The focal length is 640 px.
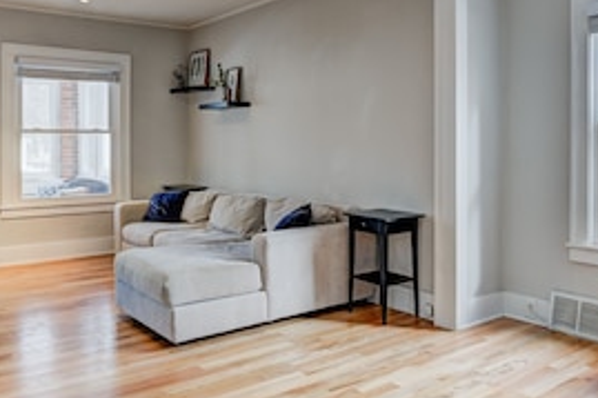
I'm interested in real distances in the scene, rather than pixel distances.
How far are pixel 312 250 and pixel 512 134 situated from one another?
1573 mm

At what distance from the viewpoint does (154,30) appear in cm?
714

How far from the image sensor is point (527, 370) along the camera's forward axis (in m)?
3.38

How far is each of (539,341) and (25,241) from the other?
4.99 metres

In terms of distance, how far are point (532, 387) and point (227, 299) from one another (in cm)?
188

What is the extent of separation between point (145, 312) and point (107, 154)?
3304 millimetres

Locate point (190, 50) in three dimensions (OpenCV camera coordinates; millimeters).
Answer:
(-1217, -1714, 7278)

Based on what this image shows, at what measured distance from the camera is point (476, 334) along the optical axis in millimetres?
3984

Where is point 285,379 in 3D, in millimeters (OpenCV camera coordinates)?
(-54, 900, 3401)

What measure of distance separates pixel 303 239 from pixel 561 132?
1835 mm

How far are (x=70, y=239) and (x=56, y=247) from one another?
0.52 ft

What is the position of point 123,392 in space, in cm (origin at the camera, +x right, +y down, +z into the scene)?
(-84, 92, 332)

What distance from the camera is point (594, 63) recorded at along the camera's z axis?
3686 mm

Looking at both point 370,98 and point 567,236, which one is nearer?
point 567,236

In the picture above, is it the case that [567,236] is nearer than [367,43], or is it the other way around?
[567,236]

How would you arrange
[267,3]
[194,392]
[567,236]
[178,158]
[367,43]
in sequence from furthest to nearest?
[178,158], [267,3], [367,43], [567,236], [194,392]

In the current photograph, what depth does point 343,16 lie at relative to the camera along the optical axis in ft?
16.4

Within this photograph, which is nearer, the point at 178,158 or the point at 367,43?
the point at 367,43

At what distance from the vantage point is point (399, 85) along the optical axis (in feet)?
14.9

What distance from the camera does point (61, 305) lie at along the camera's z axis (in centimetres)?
496

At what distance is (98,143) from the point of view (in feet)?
23.2

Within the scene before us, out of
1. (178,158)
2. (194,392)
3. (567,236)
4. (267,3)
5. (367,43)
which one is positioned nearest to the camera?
(194,392)

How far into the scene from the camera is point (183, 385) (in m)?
3.37
